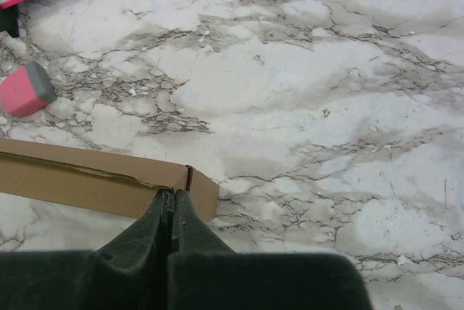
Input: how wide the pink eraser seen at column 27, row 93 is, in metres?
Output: 0.055 m.
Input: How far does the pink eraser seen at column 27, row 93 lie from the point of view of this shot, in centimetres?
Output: 31.9 cm.
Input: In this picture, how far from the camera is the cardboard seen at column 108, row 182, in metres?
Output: 0.168 m.
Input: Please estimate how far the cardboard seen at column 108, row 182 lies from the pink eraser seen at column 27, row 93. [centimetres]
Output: 20.8 cm.
